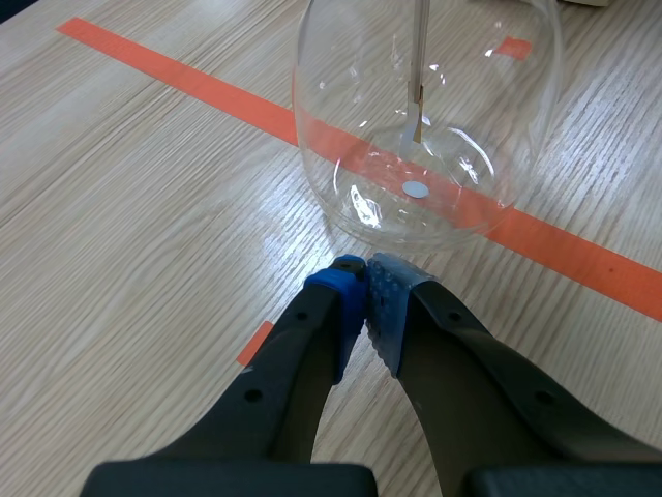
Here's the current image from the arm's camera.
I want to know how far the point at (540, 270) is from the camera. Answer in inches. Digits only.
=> 6.3
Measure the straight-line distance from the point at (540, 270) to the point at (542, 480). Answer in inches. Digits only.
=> 5.2
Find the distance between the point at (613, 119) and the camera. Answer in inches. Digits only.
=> 7.6
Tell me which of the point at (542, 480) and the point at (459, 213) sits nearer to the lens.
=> point at (542, 480)
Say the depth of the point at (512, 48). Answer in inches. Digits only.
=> 9.0
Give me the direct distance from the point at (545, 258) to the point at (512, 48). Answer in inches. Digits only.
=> 5.4
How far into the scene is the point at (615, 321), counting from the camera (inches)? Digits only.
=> 5.8
